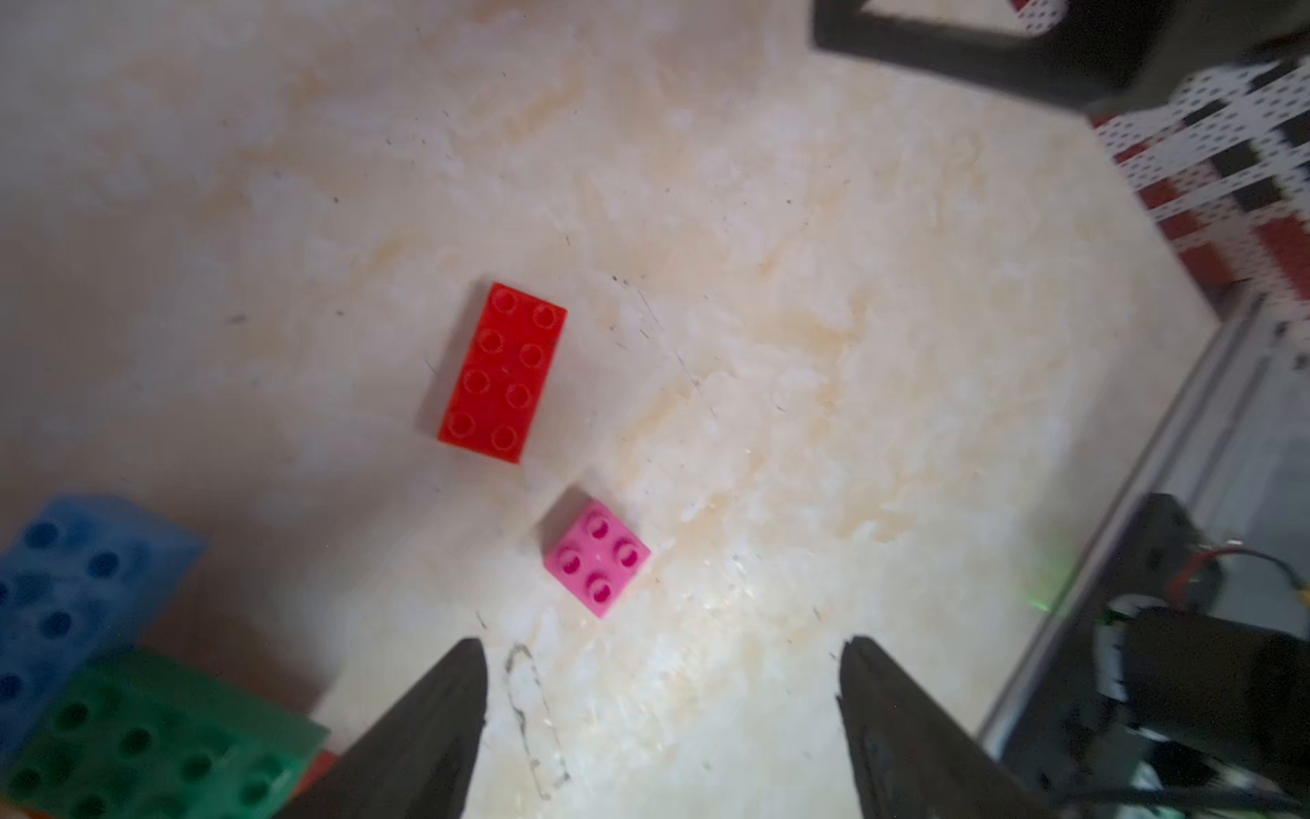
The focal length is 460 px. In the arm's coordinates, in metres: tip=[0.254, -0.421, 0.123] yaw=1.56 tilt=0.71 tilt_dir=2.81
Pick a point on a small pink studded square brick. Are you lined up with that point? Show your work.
Small pink studded square brick: pixel (598, 555)
Where the gripper would land if it went straight down: (603, 590)
Error right in the image ≈ -0.002 m
Error up in the image ≈ 0.012 m
Image right, in the arm's axes = (cos(yaw), sin(yaw)) = (cos(1.56), sin(1.56)) = (0.011, 1.000)
Image up, in the arm's axes = (-sin(yaw), cos(yaw)) = (-1.000, 0.011)
Move = error right * image right + error up * image up = -0.002 * (0.011, 1.000) + 0.012 * (-1.000, 0.011) = (-0.012, -0.002) m
Target = tip + move = (0.254, -0.421) + (-0.012, -0.002) = (0.242, -0.423) m
Distance to move = sqrt((-0.012)^2 + (-0.002)^2) = 0.012 m
Lined up (within 0.02 m)? 0.012 < 0.02, so yes
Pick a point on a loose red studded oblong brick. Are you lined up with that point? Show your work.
Loose red studded oblong brick: pixel (502, 373)
Where the gripper would land if it went straight down: (603, 590)
Error right in the image ≈ -0.042 m
Error up in the image ≈ 0.080 m
Image right, in the arm's axes = (cos(yaw), sin(yaw)) = (cos(1.56), sin(1.56)) = (0.011, 1.000)
Image up, in the arm's axes = (-sin(yaw), cos(yaw)) = (-1.000, 0.011)
Move = error right * image right + error up * image up = -0.042 * (0.011, 1.000) + 0.080 * (-1.000, 0.011) = (-0.080, -0.041) m
Target = tip + move = (0.254, -0.421) + (-0.080, -0.041) = (0.174, -0.462) m
Distance to move = sqrt((-0.080)^2 + (-0.041)^2) = 0.090 m
Lined up (within 0.02 m)? 0.090 >= 0.02, so no
